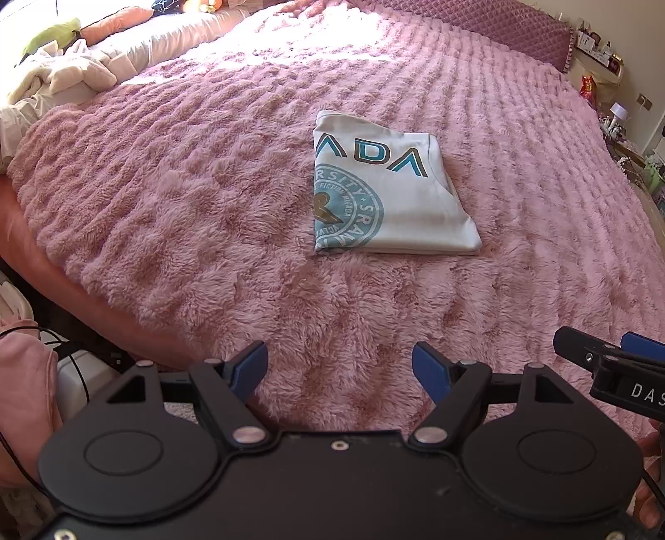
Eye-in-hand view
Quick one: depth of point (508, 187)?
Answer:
0.613 metres
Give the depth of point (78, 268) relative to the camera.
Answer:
0.371 metres
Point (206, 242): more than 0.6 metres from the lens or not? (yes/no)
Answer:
No
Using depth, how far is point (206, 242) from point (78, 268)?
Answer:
0.244 metres
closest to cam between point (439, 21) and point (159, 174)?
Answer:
Point (159, 174)
